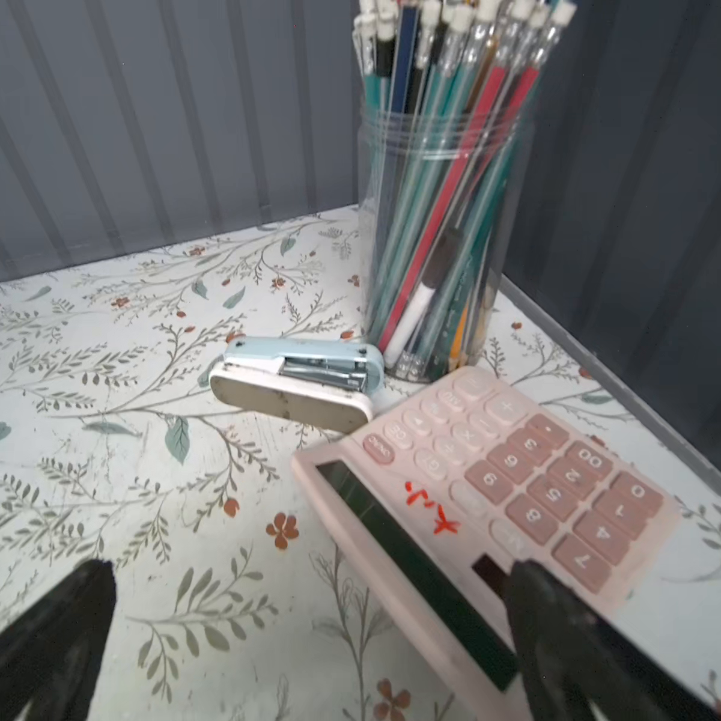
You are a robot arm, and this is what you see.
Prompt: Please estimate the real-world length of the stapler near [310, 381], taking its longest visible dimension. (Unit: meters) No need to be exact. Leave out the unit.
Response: 0.10

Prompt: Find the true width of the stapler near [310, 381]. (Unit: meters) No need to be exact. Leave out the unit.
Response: 0.05

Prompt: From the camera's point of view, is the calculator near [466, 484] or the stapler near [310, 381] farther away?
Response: stapler

